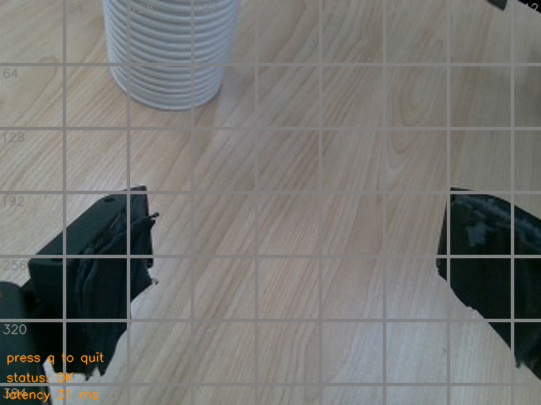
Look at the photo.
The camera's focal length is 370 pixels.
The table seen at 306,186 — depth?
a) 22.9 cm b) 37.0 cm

a) 22.9 cm

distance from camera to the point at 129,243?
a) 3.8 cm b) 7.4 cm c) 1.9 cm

b) 7.4 cm

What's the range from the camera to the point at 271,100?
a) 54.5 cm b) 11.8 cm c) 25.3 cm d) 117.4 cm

c) 25.3 cm

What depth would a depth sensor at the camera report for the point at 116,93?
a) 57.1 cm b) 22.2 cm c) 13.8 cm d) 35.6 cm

b) 22.2 cm

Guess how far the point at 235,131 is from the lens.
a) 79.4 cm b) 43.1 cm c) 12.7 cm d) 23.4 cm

d) 23.4 cm

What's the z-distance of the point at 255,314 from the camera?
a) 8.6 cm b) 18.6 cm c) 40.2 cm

b) 18.6 cm

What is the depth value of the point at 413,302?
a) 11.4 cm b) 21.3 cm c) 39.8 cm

b) 21.3 cm

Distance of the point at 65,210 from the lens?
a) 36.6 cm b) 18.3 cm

b) 18.3 cm

